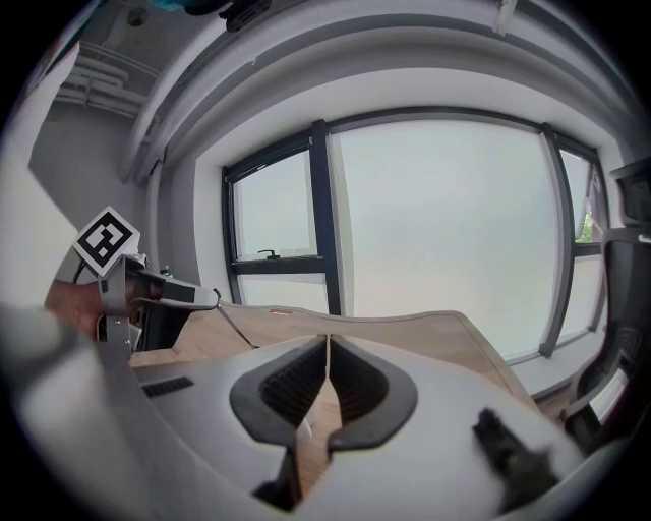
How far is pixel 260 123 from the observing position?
2.325 ft

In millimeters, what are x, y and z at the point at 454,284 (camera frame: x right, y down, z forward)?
(710, 139, 717)

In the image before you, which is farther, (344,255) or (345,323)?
(344,255)

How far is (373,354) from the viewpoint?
0.077 meters

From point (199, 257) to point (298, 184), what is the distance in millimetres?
890

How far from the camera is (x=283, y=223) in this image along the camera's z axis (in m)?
1.034

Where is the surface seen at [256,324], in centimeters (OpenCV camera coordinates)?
(-26.5, 24.1, 52.1)

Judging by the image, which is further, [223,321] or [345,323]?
[223,321]

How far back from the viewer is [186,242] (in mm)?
957

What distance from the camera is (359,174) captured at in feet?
2.730

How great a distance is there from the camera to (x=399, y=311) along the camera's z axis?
84.4cm

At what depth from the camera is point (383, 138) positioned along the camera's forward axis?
0.750 metres

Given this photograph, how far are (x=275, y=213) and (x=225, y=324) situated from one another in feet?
2.591

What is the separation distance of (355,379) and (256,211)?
1.246 m

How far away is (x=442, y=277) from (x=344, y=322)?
0.645m

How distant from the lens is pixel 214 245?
105.1 centimetres

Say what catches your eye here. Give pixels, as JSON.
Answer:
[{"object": "spoon", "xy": [235, 325]}]

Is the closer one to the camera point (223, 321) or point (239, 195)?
point (223, 321)
